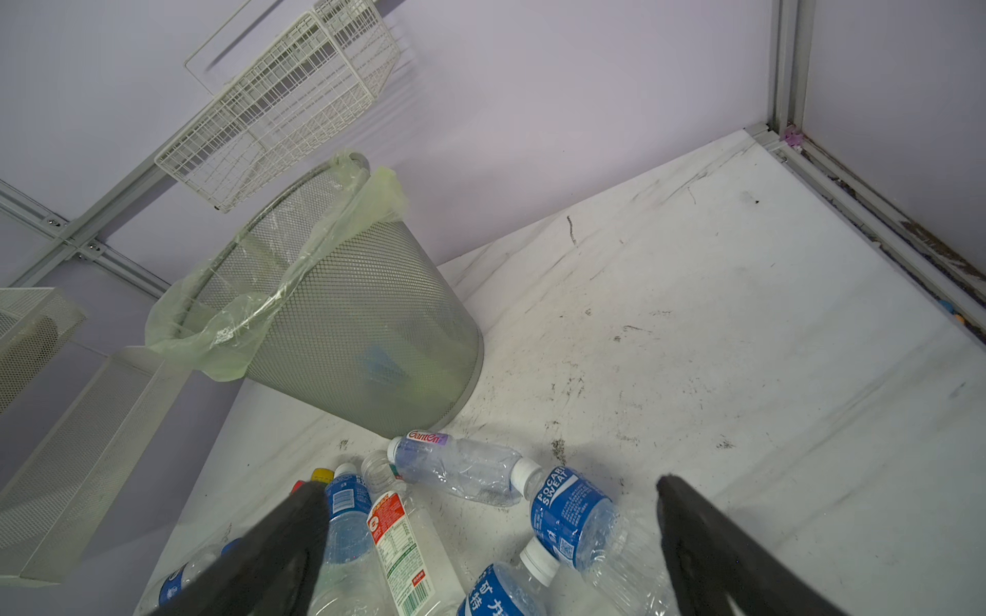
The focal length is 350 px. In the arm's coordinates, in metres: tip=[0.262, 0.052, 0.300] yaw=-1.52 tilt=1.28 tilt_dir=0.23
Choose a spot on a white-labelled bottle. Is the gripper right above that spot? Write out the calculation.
White-labelled bottle: pixel (422, 580)
Going straight down, the gripper lands at: (647, 587)
Error right in the picture ≈ -0.186 m
Error up in the picture ≈ 0.013 m
Picture right, in the arm's axes = (cos(yaw), sin(yaw)) = (cos(-1.52), sin(-1.52)) = (0.051, -0.999)
Picture up, in the arm's axes = (-sin(yaw), cos(yaw)) = (0.999, 0.051)
Move = error right * picture right + error up * picture up = -0.186 * (0.051, -0.999) + 0.013 * (0.999, 0.051) = (0.004, 0.186) m
New position = tip + move = (0.262, 0.052) + (0.004, 0.186) = (0.266, 0.238) m
Distance to move = sqrt(0.004^2 + 0.186^2) = 0.186 m
Lined up (within 0.02 m)? 0.186 >= 0.02, so no
